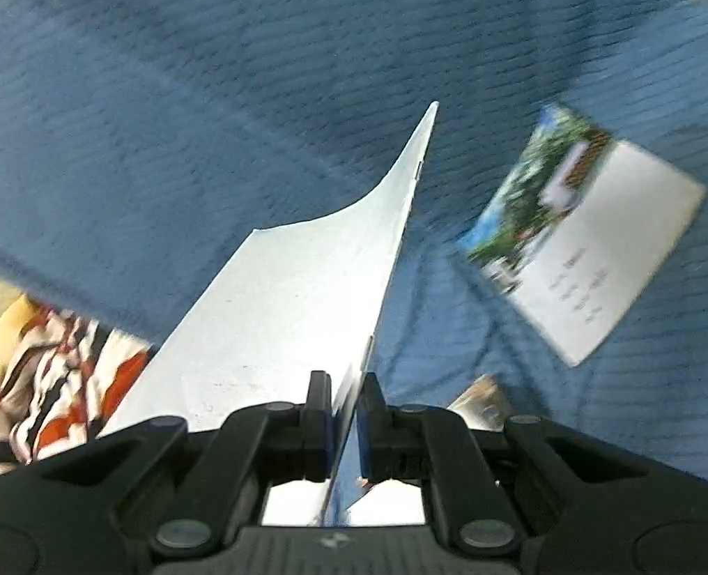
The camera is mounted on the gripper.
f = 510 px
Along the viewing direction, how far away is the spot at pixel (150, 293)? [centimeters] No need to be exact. 59 cm
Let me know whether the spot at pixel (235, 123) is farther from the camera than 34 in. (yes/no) no
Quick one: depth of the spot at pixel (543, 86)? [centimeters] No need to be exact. 44 cm
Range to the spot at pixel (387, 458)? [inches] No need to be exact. 4 in
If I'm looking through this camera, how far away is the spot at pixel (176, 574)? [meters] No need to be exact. 0.05 m
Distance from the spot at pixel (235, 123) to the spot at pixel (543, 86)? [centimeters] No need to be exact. 29 cm
